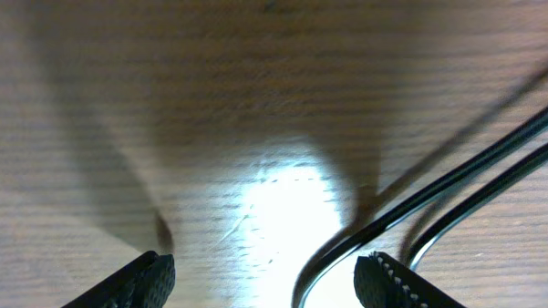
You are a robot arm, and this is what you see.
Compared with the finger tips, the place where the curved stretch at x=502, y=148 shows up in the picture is higher.
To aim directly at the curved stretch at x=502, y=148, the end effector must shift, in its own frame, up.
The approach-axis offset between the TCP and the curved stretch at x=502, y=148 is 7 mm.
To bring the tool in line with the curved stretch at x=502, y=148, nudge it right.
